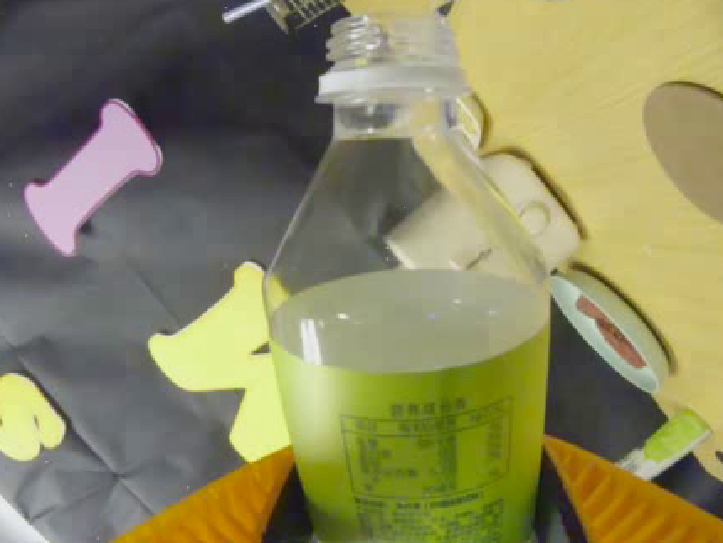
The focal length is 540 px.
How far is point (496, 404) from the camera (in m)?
0.10
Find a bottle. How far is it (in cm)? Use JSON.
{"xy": [406, 310], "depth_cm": 9.8}
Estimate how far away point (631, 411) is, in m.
0.81
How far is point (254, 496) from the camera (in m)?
0.11
